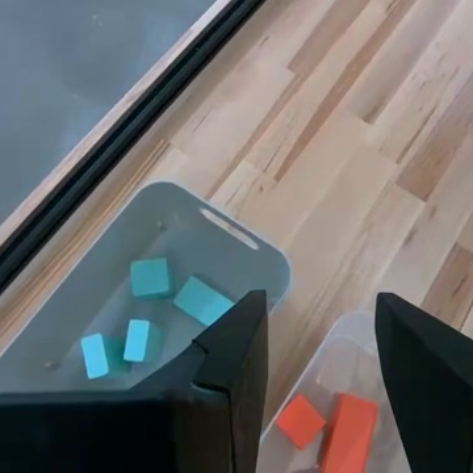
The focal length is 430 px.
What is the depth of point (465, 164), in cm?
45.3
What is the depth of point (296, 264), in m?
0.41
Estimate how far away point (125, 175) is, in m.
0.41
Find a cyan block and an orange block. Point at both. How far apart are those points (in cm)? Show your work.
Cyan block: pixel (201, 301), depth ≈ 37.0 cm
Orange block: pixel (350, 413), depth ≈ 33.8 cm
Difference across the image ≈ 15.1 cm
Depth difference = 37.0 - 33.8 = 3.2 cm
Straight-line distance = √(difference across the image² + depth difference²) = √(15.1² + 3.2²) = 15.4 cm
